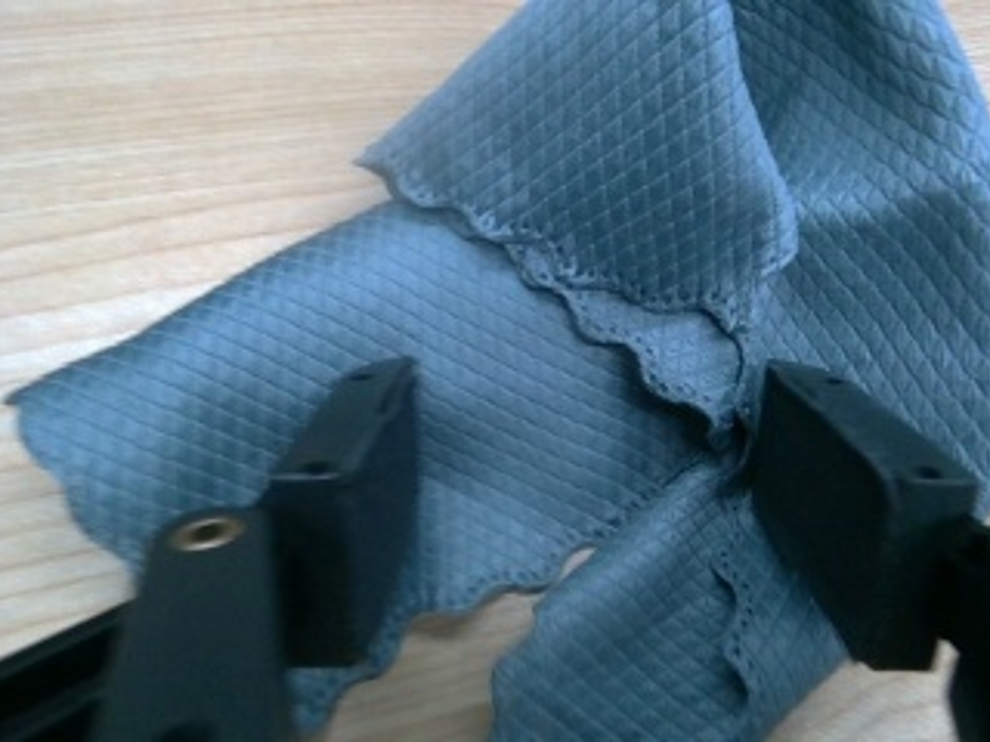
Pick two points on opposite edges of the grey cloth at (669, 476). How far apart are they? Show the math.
Real size ≈ 9.5 cm
Opposite edges: (400, 125), (824, 677)
Size in pixels = sqrt((824 - 400)^2 + (677 - 125)^2) = 696 px
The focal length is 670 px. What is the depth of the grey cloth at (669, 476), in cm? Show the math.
Depth = focal length * real size / size in pixels = 670 * 9.5 / 696 = 9.1 cm
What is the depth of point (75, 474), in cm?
8.7
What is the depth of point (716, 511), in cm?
9.2
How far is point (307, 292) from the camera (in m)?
0.094
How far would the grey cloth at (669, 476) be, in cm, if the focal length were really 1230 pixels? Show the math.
Depth = focal length * real size / size in pixels = 1230 * 9.5 / 696 = 16.8 cm
